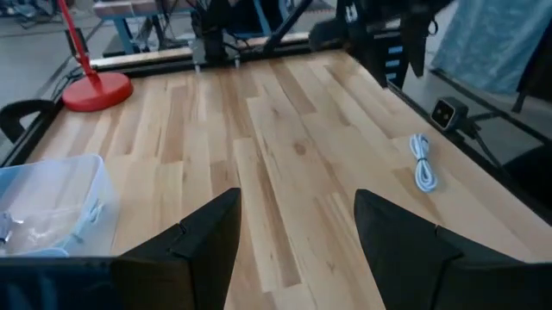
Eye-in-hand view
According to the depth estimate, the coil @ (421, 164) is 16.9 inches from the camera.
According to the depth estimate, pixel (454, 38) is 98.9 inches from the camera.
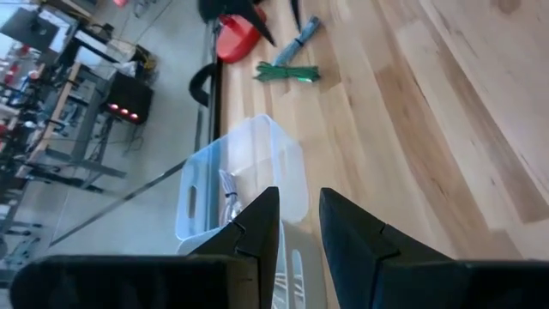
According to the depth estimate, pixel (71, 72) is 131.7 inches from the camera.
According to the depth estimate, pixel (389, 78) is 14.5 inches from the camera.
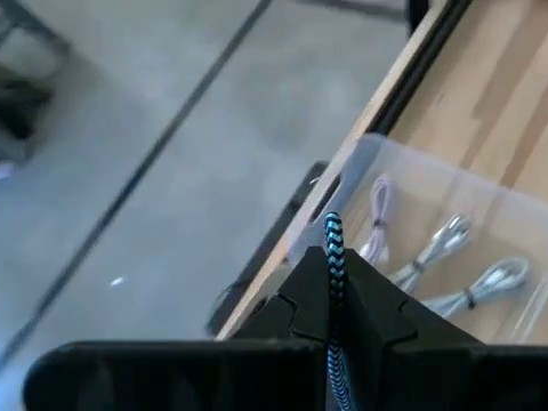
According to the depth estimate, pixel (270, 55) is 72.0 inches from the camera.
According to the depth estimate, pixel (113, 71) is 88.7 inches from the camera.
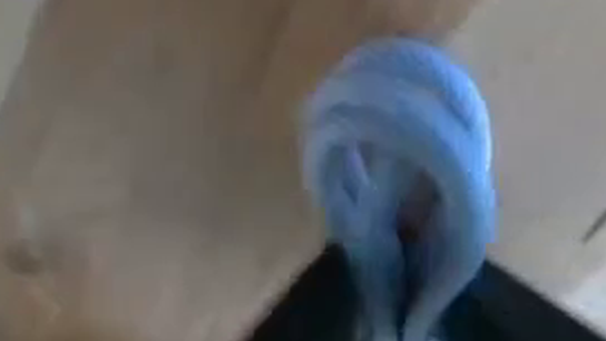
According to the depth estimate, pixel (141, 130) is 3.3 inches from the camera.
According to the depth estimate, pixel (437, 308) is 3.5 inches from the camera.
